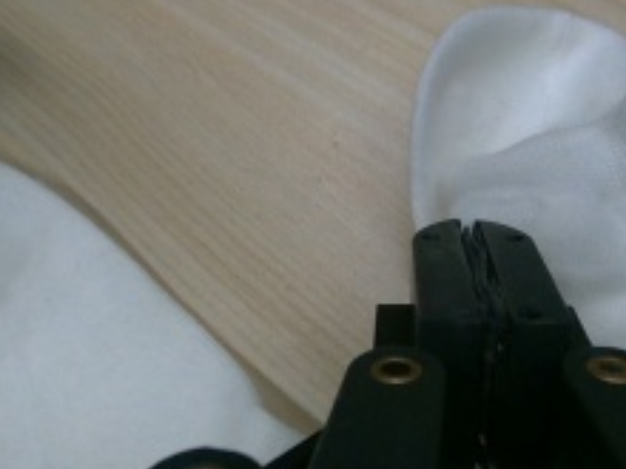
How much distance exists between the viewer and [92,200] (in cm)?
15.0

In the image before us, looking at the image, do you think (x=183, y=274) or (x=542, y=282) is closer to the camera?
(x=542, y=282)

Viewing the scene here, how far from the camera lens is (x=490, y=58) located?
122 millimetres

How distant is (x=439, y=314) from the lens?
75 mm

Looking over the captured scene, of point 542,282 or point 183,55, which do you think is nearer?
point 542,282

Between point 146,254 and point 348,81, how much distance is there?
6.3cm

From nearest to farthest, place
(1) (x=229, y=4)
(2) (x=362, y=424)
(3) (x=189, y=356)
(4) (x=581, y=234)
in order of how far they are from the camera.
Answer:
1. (2) (x=362, y=424)
2. (4) (x=581, y=234)
3. (3) (x=189, y=356)
4. (1) (x=229, y=4)

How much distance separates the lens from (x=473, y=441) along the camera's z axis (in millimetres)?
76

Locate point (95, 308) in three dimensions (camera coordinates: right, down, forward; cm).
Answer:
(-4.3, 1.5, 13.5)

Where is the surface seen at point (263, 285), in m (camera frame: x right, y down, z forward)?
(-0.010, 0.011, 0.135)

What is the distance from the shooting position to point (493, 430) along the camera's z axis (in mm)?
75

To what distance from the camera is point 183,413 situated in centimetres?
12.3

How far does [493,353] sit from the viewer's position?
74 millimetres

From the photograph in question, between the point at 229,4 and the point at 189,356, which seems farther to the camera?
the point at 229,4

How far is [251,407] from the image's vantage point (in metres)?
0.121

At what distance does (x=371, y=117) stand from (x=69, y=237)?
7.1cm

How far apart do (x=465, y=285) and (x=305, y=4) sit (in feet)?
0.367

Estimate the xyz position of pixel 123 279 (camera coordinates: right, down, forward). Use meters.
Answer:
(-0.038, 0.010, 0.137)

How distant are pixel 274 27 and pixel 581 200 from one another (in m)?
0.099

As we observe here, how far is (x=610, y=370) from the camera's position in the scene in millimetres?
67

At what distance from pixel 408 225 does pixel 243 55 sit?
6.5 centimetres

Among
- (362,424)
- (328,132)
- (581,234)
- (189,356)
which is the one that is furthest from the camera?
(328,132)
